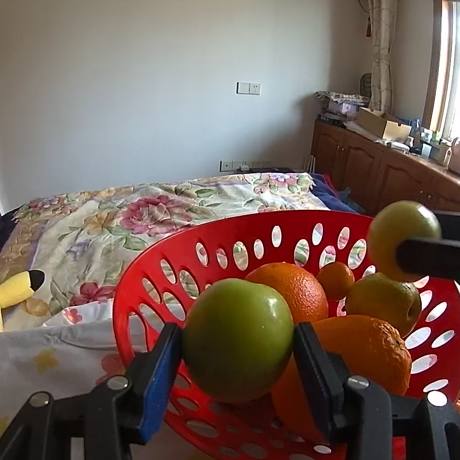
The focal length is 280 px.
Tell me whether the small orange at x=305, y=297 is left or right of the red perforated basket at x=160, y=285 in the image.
Right
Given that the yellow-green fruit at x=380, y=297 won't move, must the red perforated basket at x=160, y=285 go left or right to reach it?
Right
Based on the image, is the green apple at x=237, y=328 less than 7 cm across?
Yes
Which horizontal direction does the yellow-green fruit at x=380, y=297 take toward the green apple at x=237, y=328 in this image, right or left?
Left
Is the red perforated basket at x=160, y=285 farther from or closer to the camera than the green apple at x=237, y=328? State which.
Farther
